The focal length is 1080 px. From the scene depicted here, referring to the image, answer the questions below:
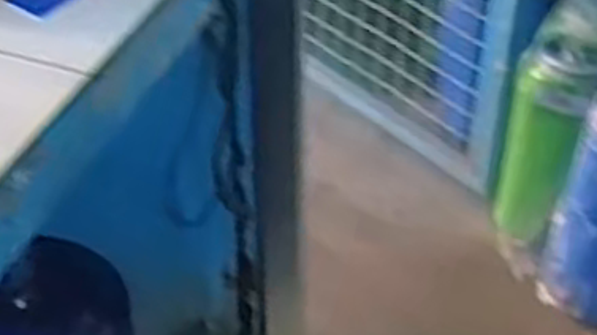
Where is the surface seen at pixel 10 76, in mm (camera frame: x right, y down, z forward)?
(-346, -111, 1347)

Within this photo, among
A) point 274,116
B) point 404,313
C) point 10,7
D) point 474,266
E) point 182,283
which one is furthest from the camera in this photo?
point 474,266

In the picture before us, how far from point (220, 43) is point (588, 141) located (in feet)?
2.259

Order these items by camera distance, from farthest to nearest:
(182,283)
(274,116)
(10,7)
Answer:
(182,283), (274,116), (10,7)

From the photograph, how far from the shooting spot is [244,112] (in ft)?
4.174

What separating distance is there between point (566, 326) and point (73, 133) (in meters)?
1.158

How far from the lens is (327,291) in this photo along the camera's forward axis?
1.725 meters

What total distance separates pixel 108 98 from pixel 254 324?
0.644m

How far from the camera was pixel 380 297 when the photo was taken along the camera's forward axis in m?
1.758

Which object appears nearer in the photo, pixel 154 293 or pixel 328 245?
pixel 154 293

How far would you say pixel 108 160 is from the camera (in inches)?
56.31

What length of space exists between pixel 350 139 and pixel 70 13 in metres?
1.249

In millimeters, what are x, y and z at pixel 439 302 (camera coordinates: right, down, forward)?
(235, 226, 1796)

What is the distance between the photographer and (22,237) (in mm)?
882

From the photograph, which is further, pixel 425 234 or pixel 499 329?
pixel 425 234

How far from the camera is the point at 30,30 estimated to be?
1037mm

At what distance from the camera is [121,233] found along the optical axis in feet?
4.965

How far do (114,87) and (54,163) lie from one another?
0.111m

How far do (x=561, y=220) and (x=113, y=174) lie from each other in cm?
76.6

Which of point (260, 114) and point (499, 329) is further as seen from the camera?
point (499, 329)

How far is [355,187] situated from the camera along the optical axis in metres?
2.137

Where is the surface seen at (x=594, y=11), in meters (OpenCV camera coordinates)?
(0.505, -0.267, 1.803)

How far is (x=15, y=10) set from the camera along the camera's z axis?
3.399 ft
